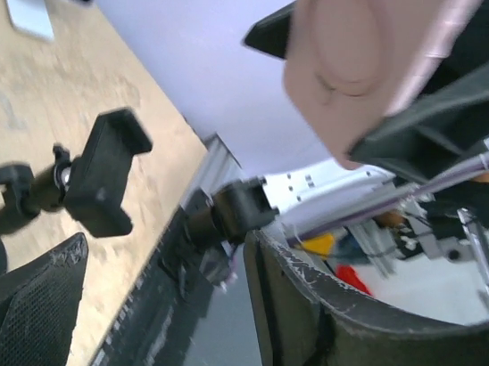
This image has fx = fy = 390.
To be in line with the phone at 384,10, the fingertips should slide 7.7 cm right.
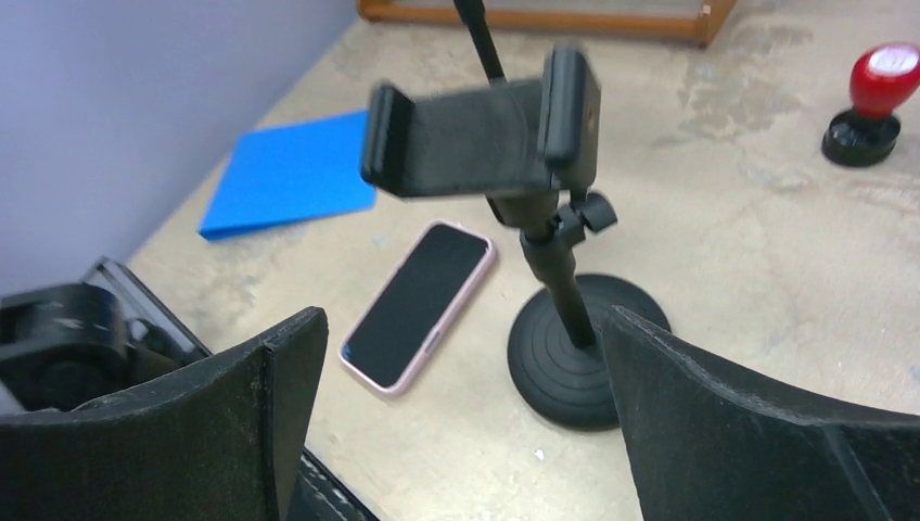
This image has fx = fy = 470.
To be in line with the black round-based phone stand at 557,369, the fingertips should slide 6.1 cm right.
